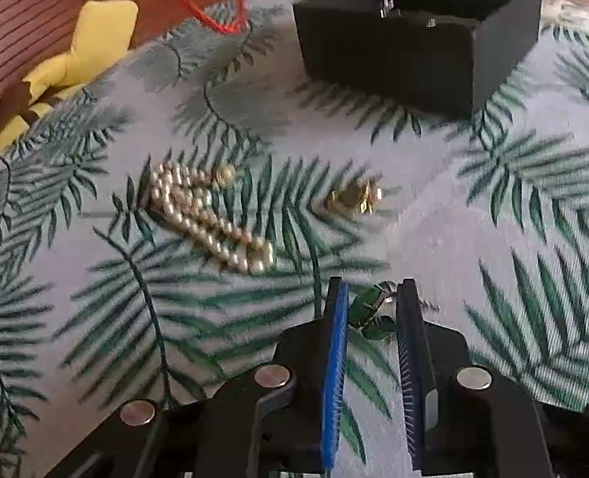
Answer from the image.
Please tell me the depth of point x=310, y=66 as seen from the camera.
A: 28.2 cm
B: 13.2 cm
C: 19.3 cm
A
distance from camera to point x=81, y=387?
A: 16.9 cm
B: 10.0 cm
A
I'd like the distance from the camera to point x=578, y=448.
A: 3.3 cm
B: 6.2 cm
B
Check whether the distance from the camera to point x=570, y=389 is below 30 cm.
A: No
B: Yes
B
